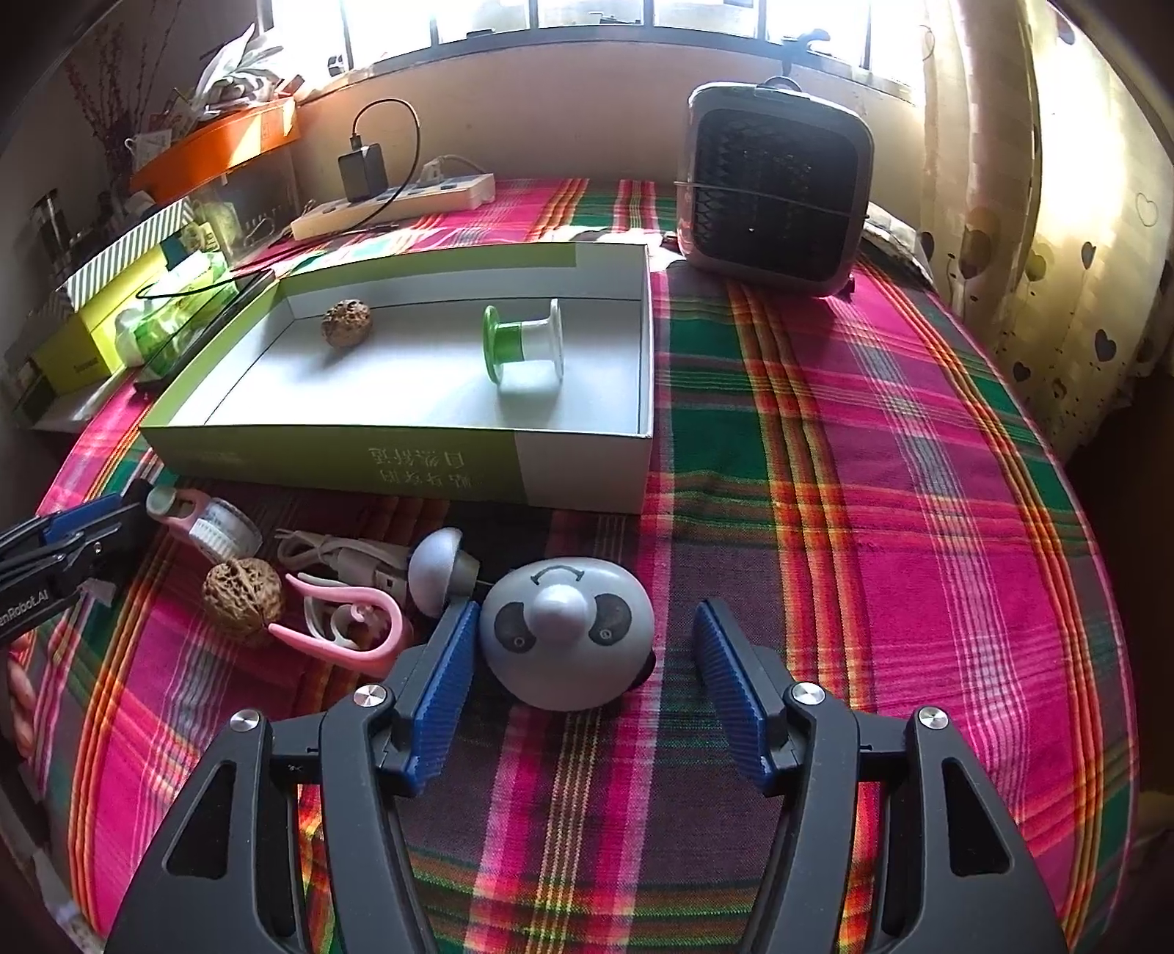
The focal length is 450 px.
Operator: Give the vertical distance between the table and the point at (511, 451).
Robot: 1.2 inches
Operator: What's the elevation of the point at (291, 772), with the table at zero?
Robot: 1.8 inches
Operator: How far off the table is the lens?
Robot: 4.8 inches
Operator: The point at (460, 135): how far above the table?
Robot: 2.7 inches
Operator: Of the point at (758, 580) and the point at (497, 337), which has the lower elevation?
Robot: the point at (758, 580)
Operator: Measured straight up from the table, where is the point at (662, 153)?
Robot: 1.3 inches
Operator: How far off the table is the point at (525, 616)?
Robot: 0.9 inches
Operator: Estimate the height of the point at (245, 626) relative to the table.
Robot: 0.8 inches
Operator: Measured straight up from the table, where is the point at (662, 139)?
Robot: 2.1 inches
